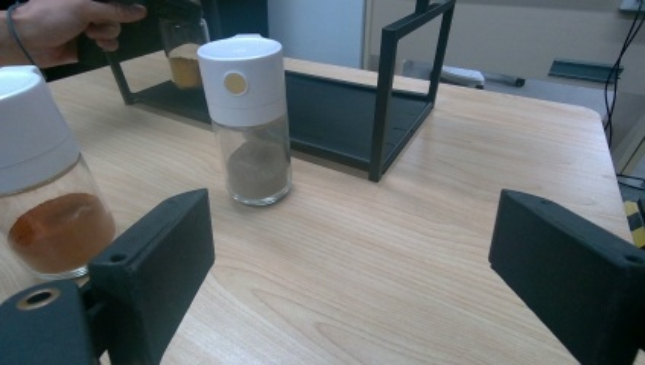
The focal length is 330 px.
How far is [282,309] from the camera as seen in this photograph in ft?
0.706

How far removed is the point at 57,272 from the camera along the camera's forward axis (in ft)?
0.735

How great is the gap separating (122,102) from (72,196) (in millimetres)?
350

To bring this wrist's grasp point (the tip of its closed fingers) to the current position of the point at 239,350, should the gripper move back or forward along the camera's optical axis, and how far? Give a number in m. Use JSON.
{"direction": "forward", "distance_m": 0.081}

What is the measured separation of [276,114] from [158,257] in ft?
0.641

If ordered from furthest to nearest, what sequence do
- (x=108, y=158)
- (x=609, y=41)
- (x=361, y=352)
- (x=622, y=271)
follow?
(x=609, y=41) > (x=108, y=158) > (x=361, y=352) > (x=622, y=271)

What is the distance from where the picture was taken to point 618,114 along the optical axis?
4.316 feet

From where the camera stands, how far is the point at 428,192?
1.028 feet

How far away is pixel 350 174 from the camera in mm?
338

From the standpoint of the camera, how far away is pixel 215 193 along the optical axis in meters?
0.315

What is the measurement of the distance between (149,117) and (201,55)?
0.278 meters

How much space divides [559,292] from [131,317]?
0.295 ft

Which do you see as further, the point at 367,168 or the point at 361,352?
the point at 367,168

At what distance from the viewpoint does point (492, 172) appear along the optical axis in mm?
339

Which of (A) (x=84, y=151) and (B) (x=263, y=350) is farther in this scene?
(A) (x=84, y=151)

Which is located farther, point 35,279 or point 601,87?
point 601,87

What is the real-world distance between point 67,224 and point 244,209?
0.416 ft

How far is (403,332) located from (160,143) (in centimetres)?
34.0

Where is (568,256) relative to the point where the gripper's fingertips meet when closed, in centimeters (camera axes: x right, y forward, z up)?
(4.5, -4.1, -0.9)

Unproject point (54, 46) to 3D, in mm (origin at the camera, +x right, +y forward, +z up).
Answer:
(-308, 378, 157)

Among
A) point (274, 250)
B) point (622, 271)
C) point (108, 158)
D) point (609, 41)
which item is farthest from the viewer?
point (609, 41)

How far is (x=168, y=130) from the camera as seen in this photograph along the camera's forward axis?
0.424 m

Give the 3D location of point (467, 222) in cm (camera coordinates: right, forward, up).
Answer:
(12.3, 28.0, -3.4)

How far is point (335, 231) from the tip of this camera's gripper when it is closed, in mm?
163

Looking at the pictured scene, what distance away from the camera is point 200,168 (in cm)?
35.2

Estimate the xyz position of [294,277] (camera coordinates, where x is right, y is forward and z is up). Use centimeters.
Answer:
(-2.0, 23.6, -6.8)

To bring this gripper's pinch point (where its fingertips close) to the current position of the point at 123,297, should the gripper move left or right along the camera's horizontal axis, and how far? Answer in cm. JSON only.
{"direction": "left", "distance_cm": 4.5}
